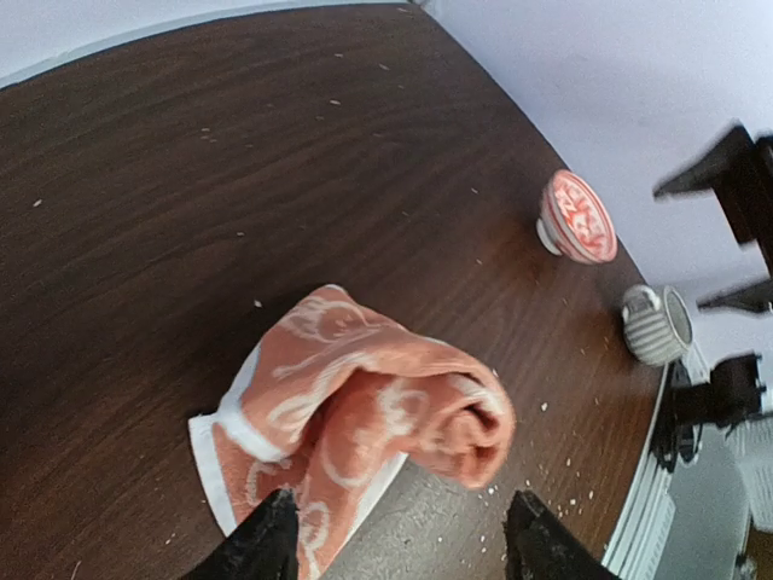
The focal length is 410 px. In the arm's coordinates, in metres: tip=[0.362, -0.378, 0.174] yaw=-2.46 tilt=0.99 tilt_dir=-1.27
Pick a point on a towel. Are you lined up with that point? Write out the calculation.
Towel: at (274, 425)
Spot straight below the gripper: (267, 491)
Offset right in the picture ≈ -0.012 m
Offset up in the picture ≈ 0.034 m
Picture right, in the arm's axes = (cos(yaw), sin(yaw)) = (cos(-2.46), sin(-2.46)) = (-0.777, -0.630)
Picture up, in the arm's axes = (-sin(yaw), cos(yaw)) = (0.630, -0.777)
Move = offset right × picture right + offset up × picture up = -0.012 × (-0.777, -0.630) + 0.034 × (0.630, -0.777) = (0.031, -0.019) m
Target = tip + move = (0.362, -0.378) + (0.031, -0.019) = (0.393, -0.397) m
Distance to move = √(0.031² + (-0.019)²) = 0.036 m
Lined up (within 0.02 m)? 0.036 ≥ 0.02, so no
